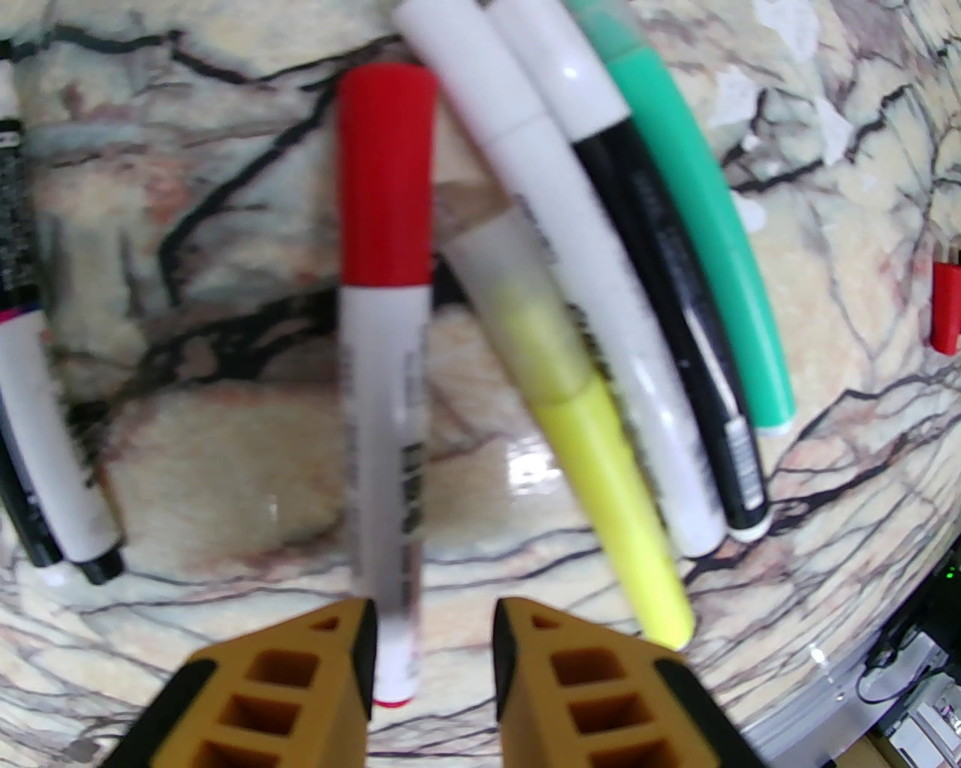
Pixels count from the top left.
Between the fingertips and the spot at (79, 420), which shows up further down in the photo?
the fingertips
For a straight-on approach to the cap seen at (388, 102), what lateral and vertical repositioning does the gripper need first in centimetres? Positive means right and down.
(-0.2, -8.8)
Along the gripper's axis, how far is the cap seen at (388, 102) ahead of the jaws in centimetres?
2.3
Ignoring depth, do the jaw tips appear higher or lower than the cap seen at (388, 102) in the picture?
lower
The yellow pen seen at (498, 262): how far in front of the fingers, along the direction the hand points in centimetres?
2.4
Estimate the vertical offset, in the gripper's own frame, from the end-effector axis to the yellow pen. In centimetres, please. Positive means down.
-6.0
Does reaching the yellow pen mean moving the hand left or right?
right
